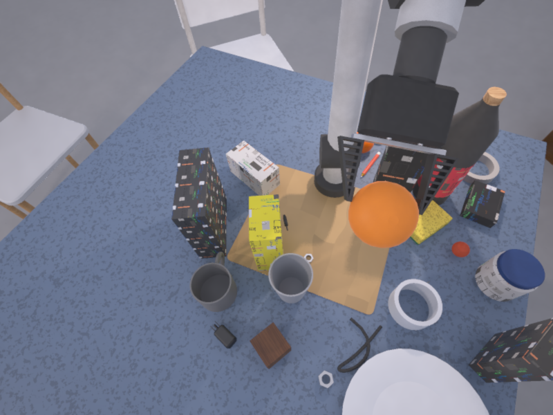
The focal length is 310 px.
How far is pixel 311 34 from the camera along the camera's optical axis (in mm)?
2417

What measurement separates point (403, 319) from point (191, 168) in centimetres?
52.2

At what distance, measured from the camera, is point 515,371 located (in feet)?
1.599

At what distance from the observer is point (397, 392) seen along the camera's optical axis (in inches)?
22.73

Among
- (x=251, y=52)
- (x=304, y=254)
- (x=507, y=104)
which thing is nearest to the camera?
(x=304, y=254)

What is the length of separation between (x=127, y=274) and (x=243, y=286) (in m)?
0.280

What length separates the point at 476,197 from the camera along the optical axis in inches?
29.57

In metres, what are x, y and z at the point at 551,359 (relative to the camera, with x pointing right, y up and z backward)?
(0.396, -0.219, -0.443)

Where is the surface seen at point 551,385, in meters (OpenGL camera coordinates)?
(1.042, -0.675, -1.166)

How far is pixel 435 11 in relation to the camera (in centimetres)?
29.5

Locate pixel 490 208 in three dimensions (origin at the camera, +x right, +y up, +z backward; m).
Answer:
(0.511, -0.002, -0.734)

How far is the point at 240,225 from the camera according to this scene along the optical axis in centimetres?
77.9

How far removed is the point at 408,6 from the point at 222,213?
0.555 meters

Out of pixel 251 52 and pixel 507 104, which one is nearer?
pixel 251 52

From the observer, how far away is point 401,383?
58.4 cm

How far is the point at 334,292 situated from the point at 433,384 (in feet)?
0.798

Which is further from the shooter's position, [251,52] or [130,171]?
[251,52]

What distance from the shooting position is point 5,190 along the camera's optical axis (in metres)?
1.195

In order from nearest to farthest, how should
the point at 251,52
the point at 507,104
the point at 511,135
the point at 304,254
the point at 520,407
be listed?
the point at 304,254, the point at 511,135, the point at 520,407, the point at 251,52, the point at 507,104

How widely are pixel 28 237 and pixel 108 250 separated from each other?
22.6 cm

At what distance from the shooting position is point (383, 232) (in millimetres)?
321

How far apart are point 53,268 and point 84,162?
1.081ft
